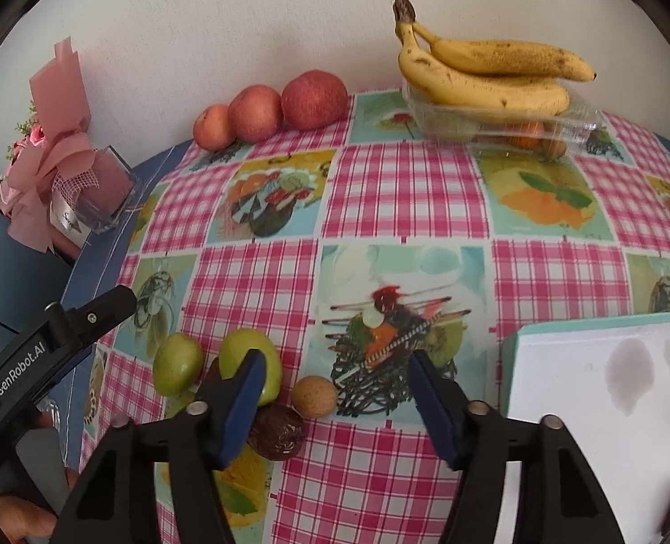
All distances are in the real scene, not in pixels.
A straight line from the spot at (x=375, y=224) to the spot at (x=256, y=434) would be 16 cm long.
The spot at (x=521, y=172) lies at a distance from the spot at (x=350, y=230) of about 15 cm.
The vector from the spot at (x=288, y=54) to the spot at (x=362, y=442) has a length of 42 cm.
The depth at the spot at (x=362, y=442) is 13 cm.
The estimated depth of the spot at (x=256, y=434) from the camera is 13 cm.
